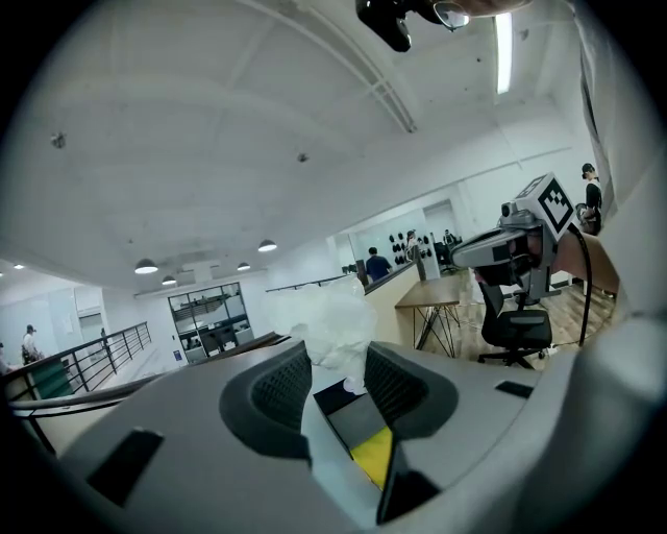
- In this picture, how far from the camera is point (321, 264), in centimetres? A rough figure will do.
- I'd estimate 495 centimetres.
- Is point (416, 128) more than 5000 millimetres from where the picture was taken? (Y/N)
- N
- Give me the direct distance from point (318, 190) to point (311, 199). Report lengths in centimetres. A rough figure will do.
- approx 37 centimetres
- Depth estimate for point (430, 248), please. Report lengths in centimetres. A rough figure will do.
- It's roughly 430 centimetres from the lens.
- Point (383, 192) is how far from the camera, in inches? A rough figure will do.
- That's 120 inches.
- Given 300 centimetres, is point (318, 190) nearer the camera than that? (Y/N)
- N
